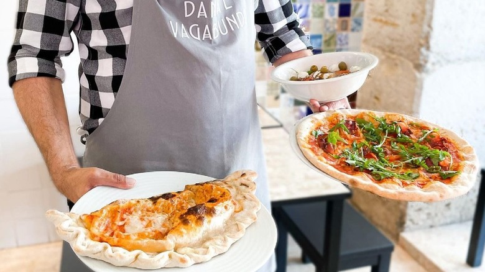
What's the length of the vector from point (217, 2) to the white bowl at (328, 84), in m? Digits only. 0.25
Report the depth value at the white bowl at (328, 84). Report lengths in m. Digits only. 1.34
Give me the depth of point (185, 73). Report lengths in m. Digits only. 1.33
